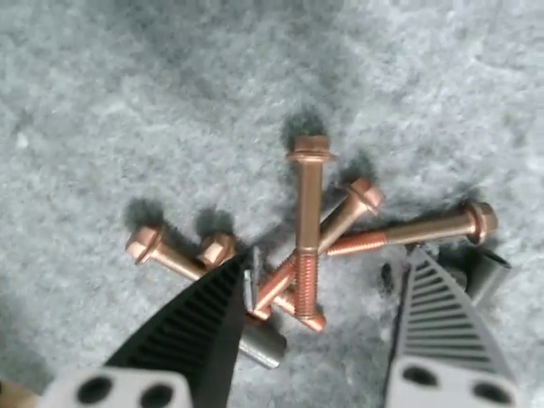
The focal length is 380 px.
Question: Is the point at <450, 356> less than 20 cm away from where the picture was taken?
Options: Yes | No
Answer: Yes

Question: Is the point at <297, 167> less than 7 cm away from where the picture was taken?
Options: Yes | No
Answer: No

Question: Is the point at <275, 199> less than 30 cm away from where the picture was taken?
Options: Yes | No
Answer: Yes

